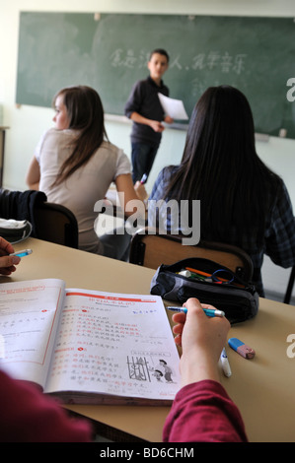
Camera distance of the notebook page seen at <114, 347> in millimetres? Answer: The camera is 940 mm from the notebook page seen at <114, 347>.
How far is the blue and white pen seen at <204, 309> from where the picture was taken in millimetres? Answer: Maybe 1013 mm.
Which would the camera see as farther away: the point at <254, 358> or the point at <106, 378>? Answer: The point at <254, 358>.
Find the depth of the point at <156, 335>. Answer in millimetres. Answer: About 1000 mm from the camera.
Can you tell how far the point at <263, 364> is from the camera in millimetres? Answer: Looks like 986 mm.
